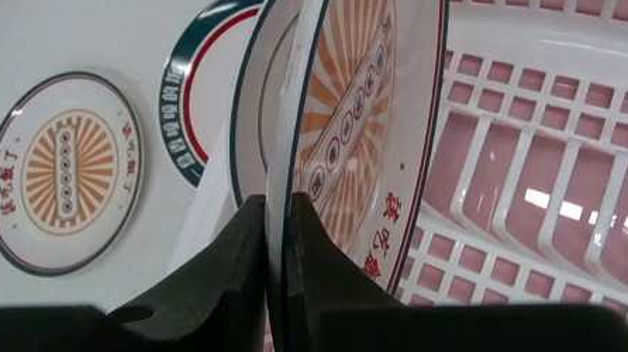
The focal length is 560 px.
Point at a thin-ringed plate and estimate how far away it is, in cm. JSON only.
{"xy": [64, 156], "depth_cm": 49.4}
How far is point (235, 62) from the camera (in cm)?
44.7
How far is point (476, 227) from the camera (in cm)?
33.9
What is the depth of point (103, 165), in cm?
47.5
